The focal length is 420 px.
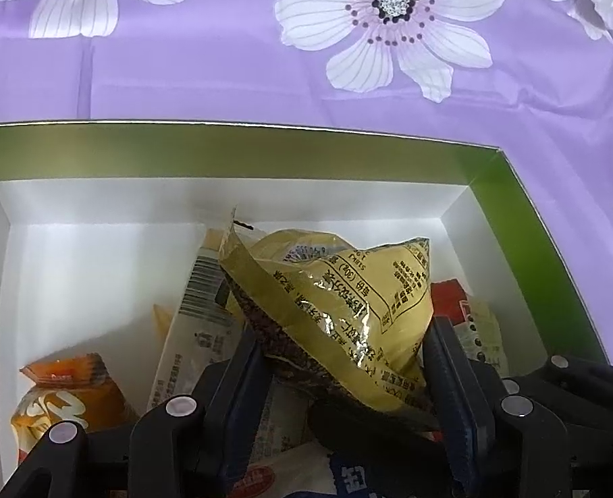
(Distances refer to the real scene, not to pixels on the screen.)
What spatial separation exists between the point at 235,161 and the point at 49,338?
0.383ft

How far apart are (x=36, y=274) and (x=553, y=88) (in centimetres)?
49.6

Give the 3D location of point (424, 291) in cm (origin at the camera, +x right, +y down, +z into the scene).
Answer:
(3.3, 1.2, 11.3)

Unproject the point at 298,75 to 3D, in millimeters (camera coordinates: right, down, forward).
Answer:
(-8, -135, 306)

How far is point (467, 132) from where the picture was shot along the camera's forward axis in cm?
32.3

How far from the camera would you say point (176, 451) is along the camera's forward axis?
0.225 feet

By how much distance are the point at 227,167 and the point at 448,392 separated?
5.24 inches

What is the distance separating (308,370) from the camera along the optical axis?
10.1 centimetres

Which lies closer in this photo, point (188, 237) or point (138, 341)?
point (138, 341)

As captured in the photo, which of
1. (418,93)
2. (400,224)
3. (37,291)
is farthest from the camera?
(418,93)

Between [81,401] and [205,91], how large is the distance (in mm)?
223

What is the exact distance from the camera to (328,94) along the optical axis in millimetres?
301

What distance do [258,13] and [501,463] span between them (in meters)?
0.371

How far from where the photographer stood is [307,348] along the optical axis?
0.097 metres

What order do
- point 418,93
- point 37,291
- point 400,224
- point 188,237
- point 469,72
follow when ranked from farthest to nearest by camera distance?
1. point 469,72
2. point 418,93
3. point 400,224
4. point 188,237
5. point 37,291

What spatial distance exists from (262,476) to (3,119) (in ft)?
0.811

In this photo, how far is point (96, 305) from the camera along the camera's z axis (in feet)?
0.567

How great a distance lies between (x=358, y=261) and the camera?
105mm

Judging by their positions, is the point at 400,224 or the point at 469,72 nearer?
the point at 400,224

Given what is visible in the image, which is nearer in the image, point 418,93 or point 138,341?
point 138,341

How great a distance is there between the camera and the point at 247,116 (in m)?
0.262

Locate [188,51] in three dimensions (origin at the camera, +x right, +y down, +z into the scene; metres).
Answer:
(-0.098, -0.154, 0.296)

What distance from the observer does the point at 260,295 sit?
0.320 feet
